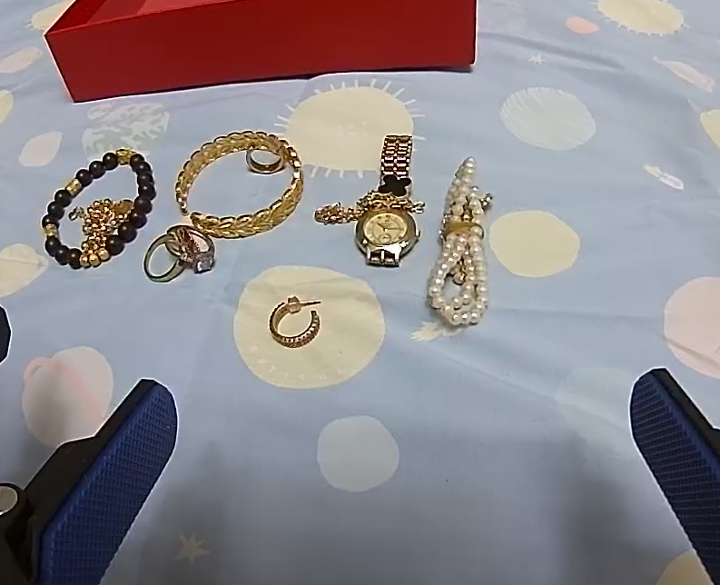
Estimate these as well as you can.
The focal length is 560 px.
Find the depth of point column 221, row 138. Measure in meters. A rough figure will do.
0.25 m
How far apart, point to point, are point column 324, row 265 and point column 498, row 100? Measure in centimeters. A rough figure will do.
13 cm
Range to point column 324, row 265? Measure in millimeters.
208 mm
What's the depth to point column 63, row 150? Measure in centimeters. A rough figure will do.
27 cm
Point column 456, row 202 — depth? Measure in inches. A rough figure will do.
8 in
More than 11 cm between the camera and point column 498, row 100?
yes
